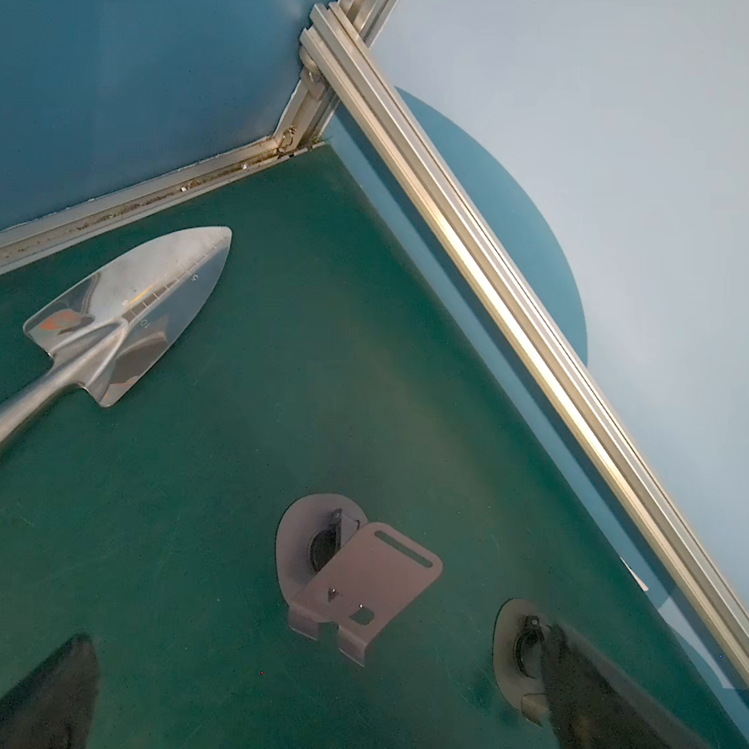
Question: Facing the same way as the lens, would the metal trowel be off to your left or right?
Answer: Left.

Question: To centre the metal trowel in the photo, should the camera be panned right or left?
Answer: Left.

